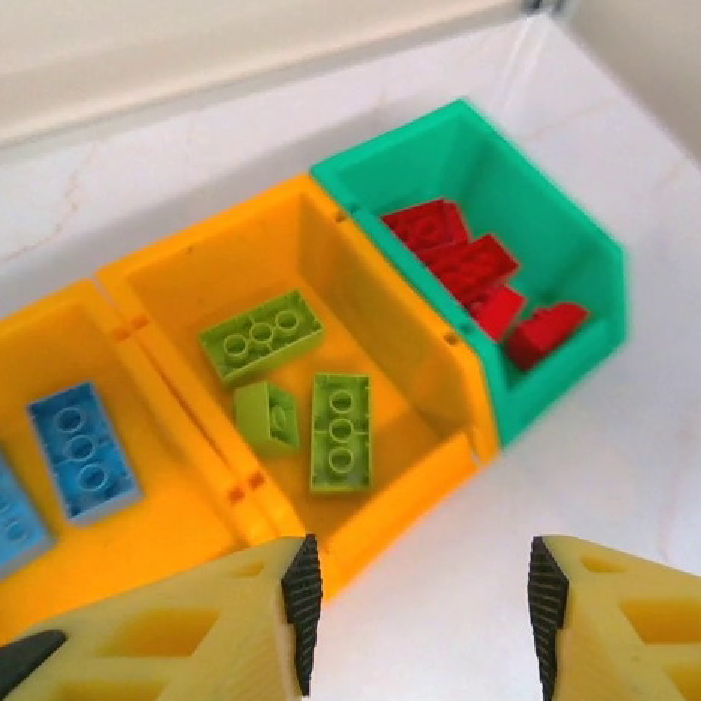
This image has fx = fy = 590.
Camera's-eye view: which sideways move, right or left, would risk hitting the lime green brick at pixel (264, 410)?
left

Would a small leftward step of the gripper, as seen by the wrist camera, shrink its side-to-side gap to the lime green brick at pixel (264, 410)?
yes

